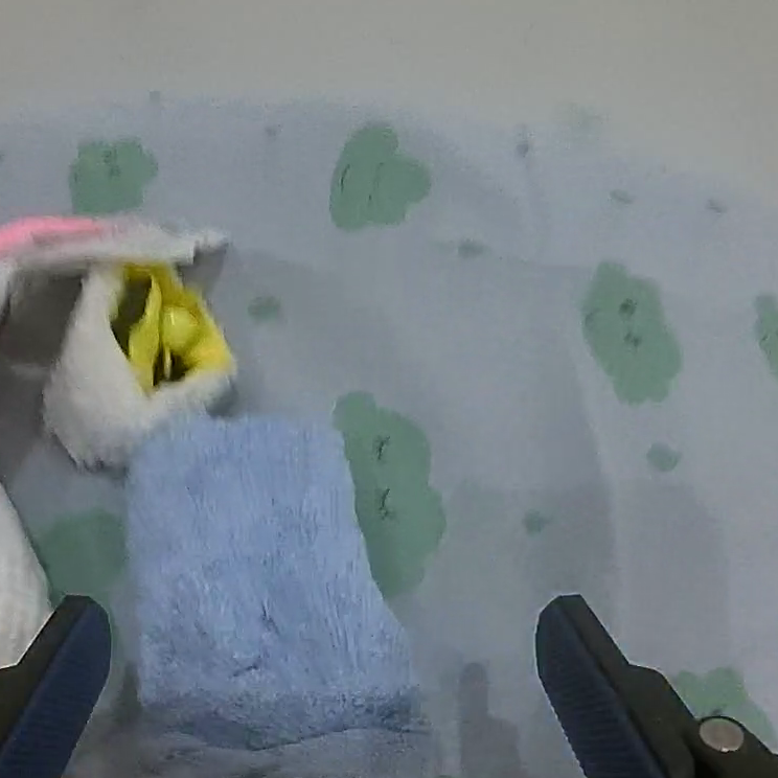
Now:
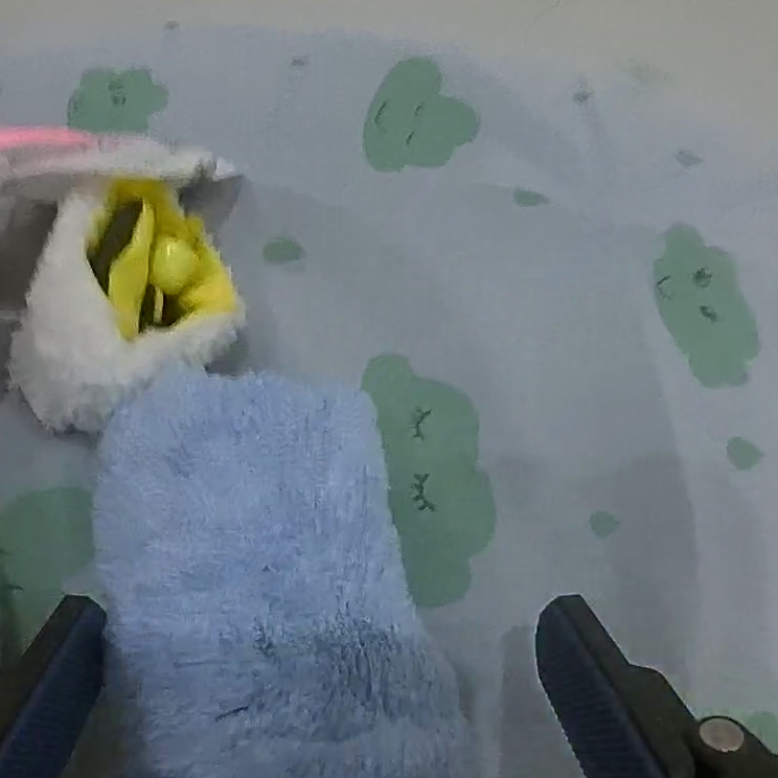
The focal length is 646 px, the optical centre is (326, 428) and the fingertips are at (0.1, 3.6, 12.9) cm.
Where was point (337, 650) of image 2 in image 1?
[322, 621]
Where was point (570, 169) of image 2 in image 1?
[510, 219]
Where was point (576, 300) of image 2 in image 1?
[513, 337]
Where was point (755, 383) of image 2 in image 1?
[676, 397]
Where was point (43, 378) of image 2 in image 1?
[78, 424]
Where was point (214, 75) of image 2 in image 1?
[197, 145]
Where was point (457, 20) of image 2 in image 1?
[411, 82]
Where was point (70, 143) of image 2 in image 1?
[88, 230]
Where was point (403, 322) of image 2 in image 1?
[366, 364]
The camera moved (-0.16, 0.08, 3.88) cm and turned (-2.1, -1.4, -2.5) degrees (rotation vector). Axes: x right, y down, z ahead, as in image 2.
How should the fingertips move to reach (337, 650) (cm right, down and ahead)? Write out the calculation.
Same point in image 1: (322, 621)
Lens distortion: small
With the camera's turn undone = (322, 621) rotated by (2.1, 1.4, 2.5) degrees = (330, 595)
Disparity in y = 595 − 650 = -55 px
Pixels from centre = 595 − 428 = 167 px
Depth = (focal length × move down − pixels from centre × move ahead) ÷ disparity = (646 × 0.08 − 167 × 3.88) ÷ (-55) = (51.68 − 647.96) ÷ (-55) = -596.28 ÷ (-55) = 10.8 cm
Right of the camera ≈ 0.2 cm
Down from the camera ≈ 3.9 cm
Offset = (right, down, depth) − fingertips = (0.2, 3.9, 10.8) − (0.1, 3.6, 12.9) = (0.1, 0.3, -2.1) cm
Between the fingers? yes
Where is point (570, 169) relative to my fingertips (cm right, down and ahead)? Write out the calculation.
Same point in image 1: (510, 219)
Lens distortion: too large to triangulate
Estimated depth ≈ 21.6 cm
Right of the camera ≈ 9.2 cm
Down from the camera ≈ -9.7 cm
Offset = (right, down, depth) − fingertips = (9.2, -9.7, 21.6) − (0.1, 3.6, 12.9) = (9.1, -13.3, 8.7) cm
Between the fingers? no
